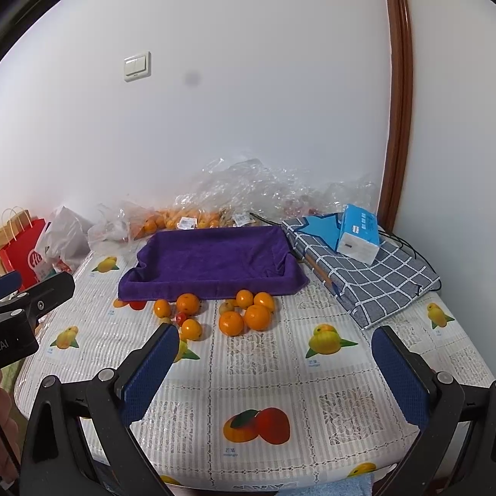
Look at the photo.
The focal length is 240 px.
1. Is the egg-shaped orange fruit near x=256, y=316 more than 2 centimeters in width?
yes
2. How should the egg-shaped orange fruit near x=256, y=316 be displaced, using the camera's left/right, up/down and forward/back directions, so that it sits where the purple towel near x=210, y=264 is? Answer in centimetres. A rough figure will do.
11 left, then 8 up, then 15 forward
